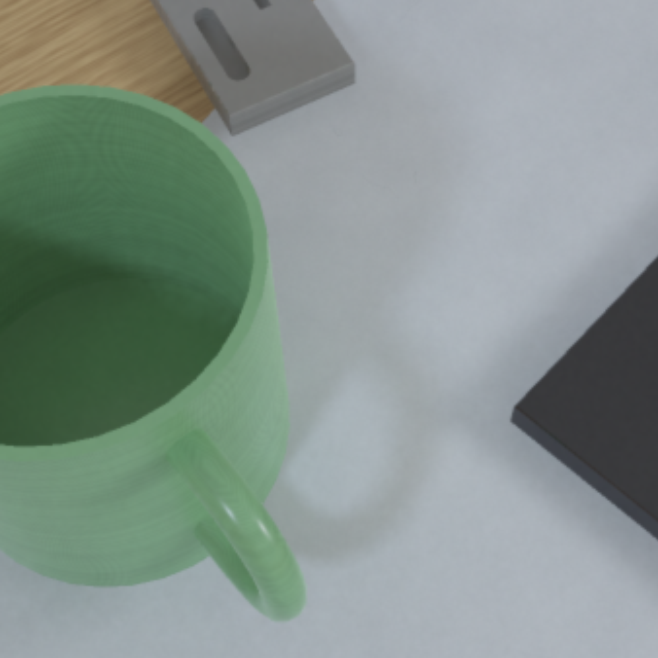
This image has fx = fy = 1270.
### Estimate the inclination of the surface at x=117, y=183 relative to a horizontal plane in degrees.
90 deg

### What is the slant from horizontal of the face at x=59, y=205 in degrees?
90 deg

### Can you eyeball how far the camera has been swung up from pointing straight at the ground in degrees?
28 deg

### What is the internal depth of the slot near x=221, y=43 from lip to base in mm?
5mm

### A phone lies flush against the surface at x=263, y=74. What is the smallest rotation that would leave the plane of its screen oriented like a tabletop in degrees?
0 deg

